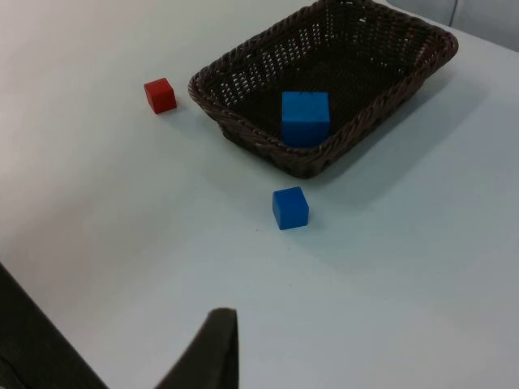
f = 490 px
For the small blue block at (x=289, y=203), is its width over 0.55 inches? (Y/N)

Y

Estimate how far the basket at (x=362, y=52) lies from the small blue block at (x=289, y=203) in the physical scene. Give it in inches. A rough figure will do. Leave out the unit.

12

